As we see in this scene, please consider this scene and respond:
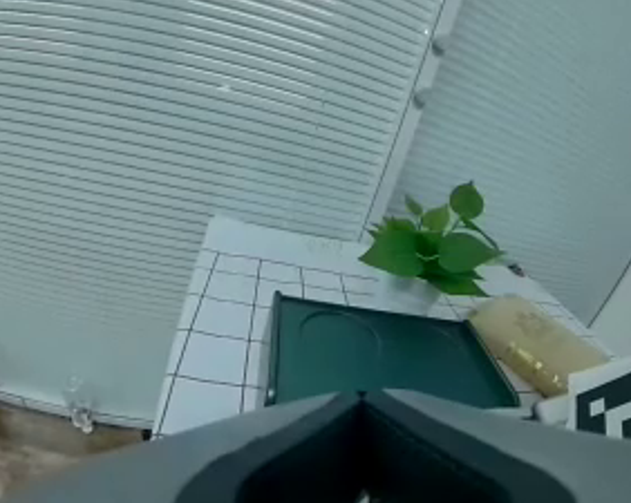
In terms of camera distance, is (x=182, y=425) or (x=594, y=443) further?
(x=182, y=425)

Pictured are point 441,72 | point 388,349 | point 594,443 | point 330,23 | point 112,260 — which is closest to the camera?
point 594,443

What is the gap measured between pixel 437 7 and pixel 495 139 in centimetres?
31.8

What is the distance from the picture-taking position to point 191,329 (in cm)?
38.7

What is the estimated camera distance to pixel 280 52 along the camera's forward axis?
54.4cm

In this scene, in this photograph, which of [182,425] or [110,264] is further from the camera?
[110,264]

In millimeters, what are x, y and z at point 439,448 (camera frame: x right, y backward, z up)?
(27, -68, -45)

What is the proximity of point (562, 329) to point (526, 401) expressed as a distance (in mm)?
189

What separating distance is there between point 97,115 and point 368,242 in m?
0.599

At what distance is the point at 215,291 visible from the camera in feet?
1.505

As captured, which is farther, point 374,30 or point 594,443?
point 374,30

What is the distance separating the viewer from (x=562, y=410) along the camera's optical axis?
0.150m

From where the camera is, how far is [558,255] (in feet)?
2.875

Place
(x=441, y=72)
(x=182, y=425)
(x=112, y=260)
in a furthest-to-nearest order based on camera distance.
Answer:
(x=112, y=260) > (x=441, y=72) > (x=182, y=425)

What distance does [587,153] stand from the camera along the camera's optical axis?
0.714 metres

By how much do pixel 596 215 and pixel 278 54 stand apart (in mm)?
995

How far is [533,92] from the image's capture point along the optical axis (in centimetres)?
62.4

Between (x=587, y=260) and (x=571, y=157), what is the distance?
409 millimetres

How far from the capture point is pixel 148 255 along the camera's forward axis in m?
0.695

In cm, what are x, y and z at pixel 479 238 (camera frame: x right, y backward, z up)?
(21.9, -41.7, 1.6)

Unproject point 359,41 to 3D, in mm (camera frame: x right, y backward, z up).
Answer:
(74, -547, 385)

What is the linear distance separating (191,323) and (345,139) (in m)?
0.437

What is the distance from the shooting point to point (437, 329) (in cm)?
38.1
